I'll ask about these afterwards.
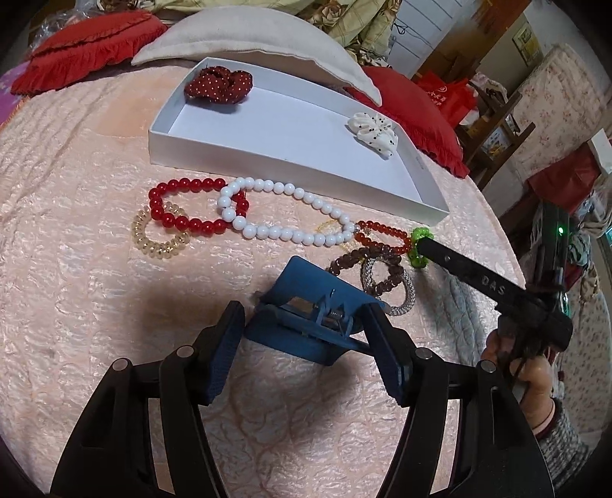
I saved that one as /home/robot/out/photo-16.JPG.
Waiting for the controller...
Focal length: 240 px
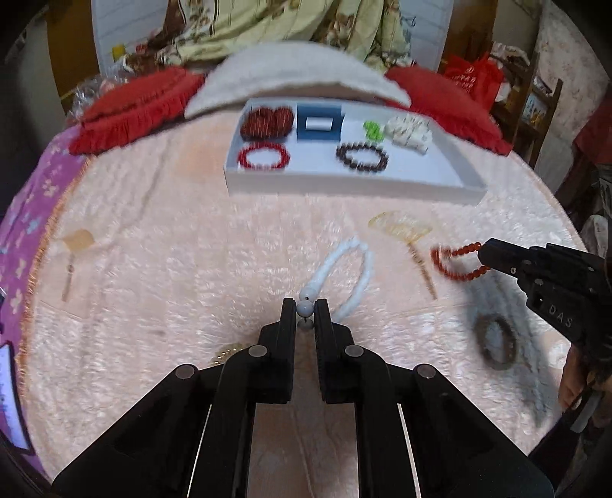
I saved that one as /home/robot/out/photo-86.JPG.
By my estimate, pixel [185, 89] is 333 mm from the camera.
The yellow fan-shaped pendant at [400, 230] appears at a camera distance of 227 mm.
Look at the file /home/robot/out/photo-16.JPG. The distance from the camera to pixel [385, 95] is 422 mm.
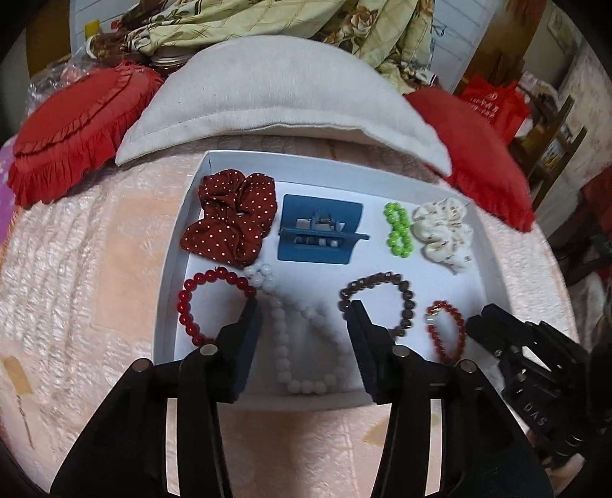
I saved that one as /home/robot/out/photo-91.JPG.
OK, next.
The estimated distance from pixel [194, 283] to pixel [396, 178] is 228 mm.
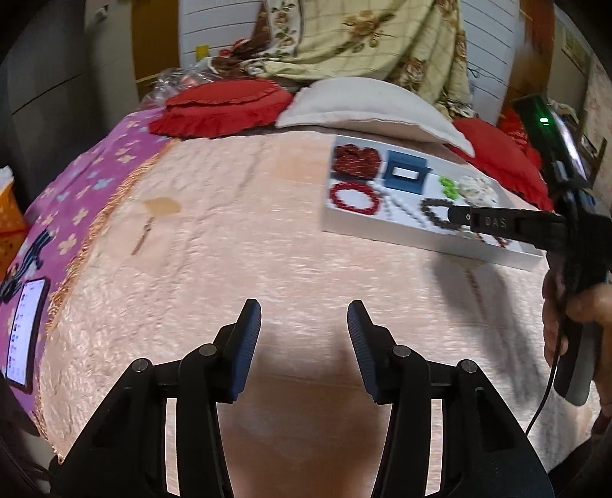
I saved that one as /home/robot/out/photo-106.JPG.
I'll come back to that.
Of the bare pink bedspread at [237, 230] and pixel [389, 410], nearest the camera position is pixel [389, 410].
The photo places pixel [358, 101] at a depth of 399 mm.
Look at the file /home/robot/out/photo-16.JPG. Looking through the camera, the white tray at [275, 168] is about 177 mm away.
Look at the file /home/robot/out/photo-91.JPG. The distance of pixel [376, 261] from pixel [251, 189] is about 130 mm.
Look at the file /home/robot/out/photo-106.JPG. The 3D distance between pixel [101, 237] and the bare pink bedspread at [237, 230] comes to 194 mm.
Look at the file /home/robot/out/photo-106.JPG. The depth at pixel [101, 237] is 224 mm.
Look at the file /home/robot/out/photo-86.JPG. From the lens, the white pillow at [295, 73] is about 332 mm away.
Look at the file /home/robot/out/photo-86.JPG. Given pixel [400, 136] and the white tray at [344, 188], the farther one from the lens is pixel [400, 136].
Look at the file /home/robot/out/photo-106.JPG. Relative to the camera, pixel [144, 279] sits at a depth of 192 mm.
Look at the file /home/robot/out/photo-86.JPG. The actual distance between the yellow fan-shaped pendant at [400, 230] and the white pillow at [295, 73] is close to 331 mm.
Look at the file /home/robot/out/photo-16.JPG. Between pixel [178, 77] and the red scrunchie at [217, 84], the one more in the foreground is the red scrunchie at [217, 84].
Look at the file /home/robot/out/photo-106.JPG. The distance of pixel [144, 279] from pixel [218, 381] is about 179 mm.
